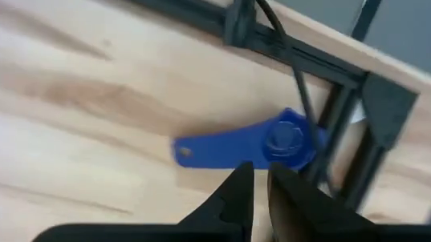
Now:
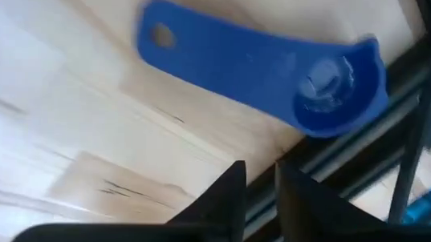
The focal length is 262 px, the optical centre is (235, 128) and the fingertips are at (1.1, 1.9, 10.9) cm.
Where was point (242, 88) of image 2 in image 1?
[233, 156]
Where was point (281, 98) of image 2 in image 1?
[255, 153]
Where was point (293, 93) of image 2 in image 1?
[261, 148]
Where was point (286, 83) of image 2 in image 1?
[255, 145]
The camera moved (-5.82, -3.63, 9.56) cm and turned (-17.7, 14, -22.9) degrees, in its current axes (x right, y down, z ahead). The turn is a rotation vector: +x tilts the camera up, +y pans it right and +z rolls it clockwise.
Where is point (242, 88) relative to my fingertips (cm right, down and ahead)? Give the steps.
Same point in image 1: (233, 156)
Lens distortion: small
Without the rotation = (233, 156) rotated by (17.7, -14, 22.9) degrees = (173, 59)
Parallax in x = 173 - 242 = -69 px
Pixels from centre = 173 - 235 = -62 px
Depth = (focal length × move right - pixels from centre × move ahead) / parallax = (262 × (-5.82) - (-62) × 9.56) / (-69) = (-1524.84 - (-592.72)) / (-69) = -932.12 / (-69) = 13.5 cm
Right of the camera = (x - centre x) × depth / focal length = (242 - 235) × 13.5 / 262 = 0.4 cm
Down from the camera = (y - centre y) × depth / focal length = (88 - 128) × 13.5 / 262 = -2.1 cm
From the fingertips = (right, down, depth) - fingertips = (0.4, -2.1, 13.5) - (1.1, 1.9, 10.9) = (-0.7, -4.0, 2.6) cm
Between the fingers? no
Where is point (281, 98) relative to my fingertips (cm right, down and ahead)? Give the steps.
Same point in image 1: (255, 153)
Lens distortion: small
Without the rotation = (255, 153) rotated by (17.7, -14, 22.9) degrees = (196, 66)
Parallax in x = 196 - 281 = -85 px
Pixels from centre = 196 - 235 = -39 px
Depth = (focal length × move right - pixels from centre × move ahead) / parallax = (262 × (-5.82) - (-39) × 9.56) / (-85) = (-1524.84 - (-372.84)) / (-85) = -1152 / (-85) = 13.6 cm
Right of the camera = (x - centre x) × depth / focal length = (281 - 235) × 13.6 / 262 = 2.4 cm
Down from the camera = (y - centre y) × depth / focal length = (98 - 128) × 13.6 / 262 = -1.6 cm
From the fingertips = (right, down, depth) - fingertips = (2.4, -1.6, 13.6) - (1.1, 1.9, 10.9) = (1.3, -3.5, 2.7) cm
Between the fingers? no
